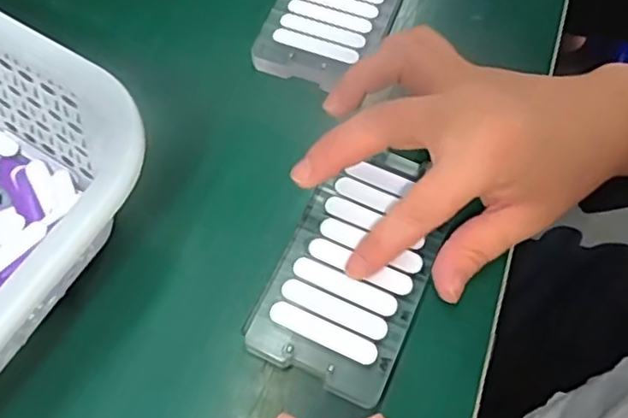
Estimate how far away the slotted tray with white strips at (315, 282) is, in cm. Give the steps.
Edge pixels: (409, 159), (306, 371)
Physical span ≈ 11.1 cm
Span in the image = √((409 − 306)² + (371 − 159)²) = 236 px
Focal length ≈ 630 px
Distance = focal length × physical span / span in the image = 630 × 11.1 / 236 = 29.6 cm
